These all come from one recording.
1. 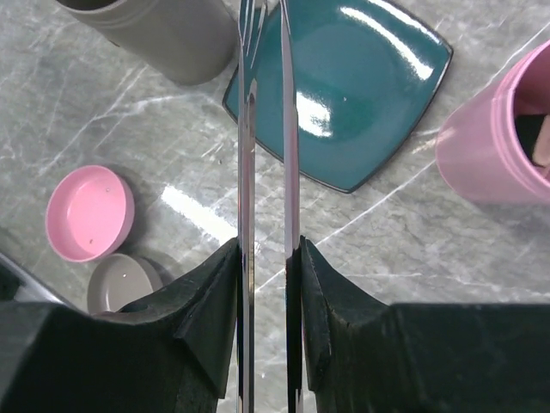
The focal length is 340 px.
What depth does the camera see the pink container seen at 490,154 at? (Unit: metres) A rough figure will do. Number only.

0.22

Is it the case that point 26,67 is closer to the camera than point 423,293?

No.

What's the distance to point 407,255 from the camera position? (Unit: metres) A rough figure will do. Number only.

0.35

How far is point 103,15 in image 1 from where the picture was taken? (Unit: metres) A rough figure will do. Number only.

0.24

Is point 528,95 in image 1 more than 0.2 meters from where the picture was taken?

Yes.

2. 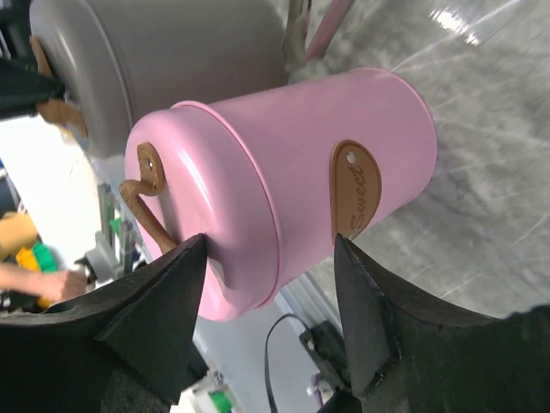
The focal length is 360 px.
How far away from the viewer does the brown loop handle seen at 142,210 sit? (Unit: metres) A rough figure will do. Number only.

0.15

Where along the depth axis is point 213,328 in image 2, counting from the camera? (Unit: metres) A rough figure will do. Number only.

0.72

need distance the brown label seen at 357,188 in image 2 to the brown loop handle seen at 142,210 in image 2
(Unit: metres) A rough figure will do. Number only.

0.09

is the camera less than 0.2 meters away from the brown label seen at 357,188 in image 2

Yes.

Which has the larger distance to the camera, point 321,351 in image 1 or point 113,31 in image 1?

point 113,31 in image 1

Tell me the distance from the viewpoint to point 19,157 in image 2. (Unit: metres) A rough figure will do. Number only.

2.00

